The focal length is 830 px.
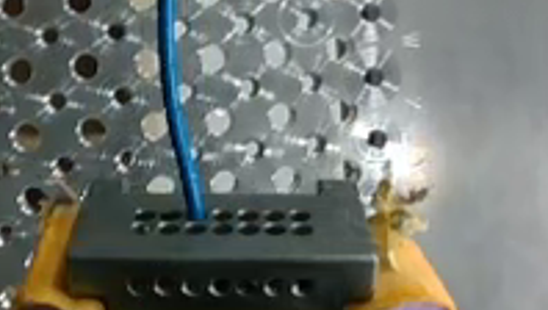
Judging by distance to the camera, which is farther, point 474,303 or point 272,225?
point 474,303

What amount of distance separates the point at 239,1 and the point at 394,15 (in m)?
0.050

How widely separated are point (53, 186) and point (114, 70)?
0.134 feet

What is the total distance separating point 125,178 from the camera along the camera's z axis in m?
0.257

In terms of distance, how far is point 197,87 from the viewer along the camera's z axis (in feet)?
0.849

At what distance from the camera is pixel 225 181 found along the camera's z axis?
263 millimetres

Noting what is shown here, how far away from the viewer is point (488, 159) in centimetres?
27.8

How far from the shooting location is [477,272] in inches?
11.05

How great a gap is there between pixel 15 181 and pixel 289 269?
16.0cm

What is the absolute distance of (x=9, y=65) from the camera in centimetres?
24.8

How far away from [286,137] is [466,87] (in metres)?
0.061

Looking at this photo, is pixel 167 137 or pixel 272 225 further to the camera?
pixel 167 137

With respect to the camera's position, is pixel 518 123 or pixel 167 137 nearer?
pixel 167 137

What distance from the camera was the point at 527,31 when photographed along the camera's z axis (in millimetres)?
277

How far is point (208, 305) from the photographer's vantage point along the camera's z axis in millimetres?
116

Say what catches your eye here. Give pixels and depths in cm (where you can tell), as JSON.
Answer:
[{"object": "cable", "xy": [170, 23]}, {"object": "black connector", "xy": [214, 244], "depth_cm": 11.6}]

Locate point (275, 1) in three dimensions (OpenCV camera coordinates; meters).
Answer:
(0.000, -0.048, 0.261)

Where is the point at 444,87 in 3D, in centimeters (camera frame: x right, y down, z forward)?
(5.5, -2.2, 27.3)
